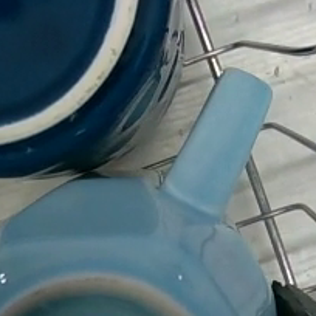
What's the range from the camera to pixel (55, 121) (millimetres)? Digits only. 127
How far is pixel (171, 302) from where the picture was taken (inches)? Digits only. 4.0
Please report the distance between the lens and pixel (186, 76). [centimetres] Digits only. 23.8
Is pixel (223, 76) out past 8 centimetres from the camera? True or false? true
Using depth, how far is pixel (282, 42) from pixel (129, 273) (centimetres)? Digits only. 15.9
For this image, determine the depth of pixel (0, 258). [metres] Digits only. 0.109
